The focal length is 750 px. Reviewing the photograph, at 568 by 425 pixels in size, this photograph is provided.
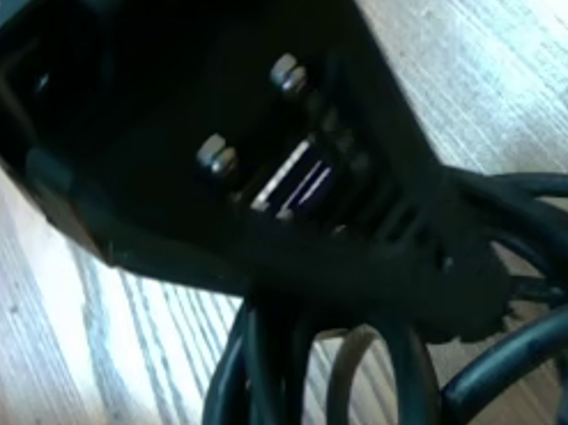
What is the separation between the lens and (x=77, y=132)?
0.128m

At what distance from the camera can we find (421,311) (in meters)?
0.148

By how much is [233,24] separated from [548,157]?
180 mm

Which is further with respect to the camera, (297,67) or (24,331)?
(24,331)

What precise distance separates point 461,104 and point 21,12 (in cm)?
22.0

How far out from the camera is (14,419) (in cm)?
38.4

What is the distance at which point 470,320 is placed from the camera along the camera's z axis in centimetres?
14.8

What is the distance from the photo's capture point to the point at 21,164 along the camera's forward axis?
5.47 inches

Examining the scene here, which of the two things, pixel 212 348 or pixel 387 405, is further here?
pixel 212 348

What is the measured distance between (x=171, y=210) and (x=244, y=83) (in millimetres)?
26

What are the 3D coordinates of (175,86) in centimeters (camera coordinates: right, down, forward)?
(-1.8, -2.2, 13.3)

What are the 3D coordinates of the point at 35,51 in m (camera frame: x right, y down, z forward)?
(-0.036, -0.024, 0.119)

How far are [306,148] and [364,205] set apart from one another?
0.053 feet

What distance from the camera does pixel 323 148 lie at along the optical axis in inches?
5.73

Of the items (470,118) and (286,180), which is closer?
(286,180)

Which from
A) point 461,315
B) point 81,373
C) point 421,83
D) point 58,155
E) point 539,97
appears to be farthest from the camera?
point 81,373

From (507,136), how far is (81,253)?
0.717 ft

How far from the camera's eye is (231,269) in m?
0.141

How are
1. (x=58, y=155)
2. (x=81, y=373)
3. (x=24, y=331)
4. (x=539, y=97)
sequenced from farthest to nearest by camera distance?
(x=24, y=331) > (x=81, y=373) > (x=539, y=97) > (x=58, y=155)

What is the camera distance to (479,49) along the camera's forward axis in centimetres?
30.5

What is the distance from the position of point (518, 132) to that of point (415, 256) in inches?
6.28

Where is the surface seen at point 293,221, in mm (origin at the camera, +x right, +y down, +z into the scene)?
(2, 2, 139)

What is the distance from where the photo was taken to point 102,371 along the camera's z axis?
0.365m
